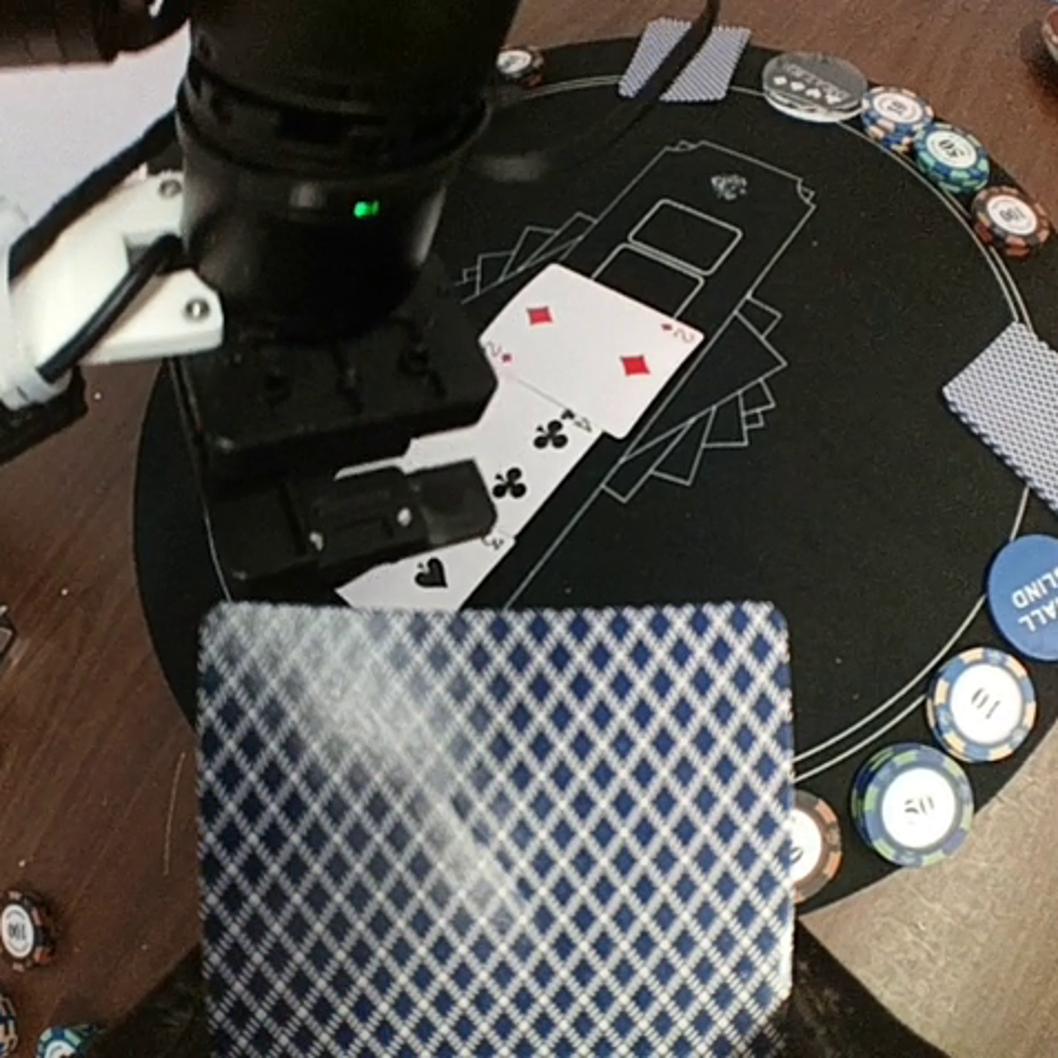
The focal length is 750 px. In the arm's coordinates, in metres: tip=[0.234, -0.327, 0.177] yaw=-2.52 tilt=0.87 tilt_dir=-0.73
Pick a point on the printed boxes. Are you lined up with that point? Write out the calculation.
Printed boxes: pixel (682, 238)
Spot straight below the gripper: (508, 935)
Offset right in the picture ≈ 0.046 m
Offset up in the picture ≈ 0.276 m
Picture right, in the arm's axes = (cos(yaw), sin(yaw)) = (cos(-2.52), sin(-2.52)) = (-0.813, -0.582)
Picture up, in the arm's axes = (-sin(yaw), cos(yaw)) = (0.582, -0.813)
Move = offset right × picture right + offset up × picture up = 0.046 × (-0.813, -0.582) + 0.276 × (0.582, -0.813) = (0.123, -0.251) m
Goal = tip + move = (0.234, -0.327) + (0.123, -0.251) = (0.357, -0.578) m
Length of the move = √(0.123² + (-0.251)²) = 0.280 m
Lined up (within 0.02 m)? 0.280 ≥ 0.02, so no
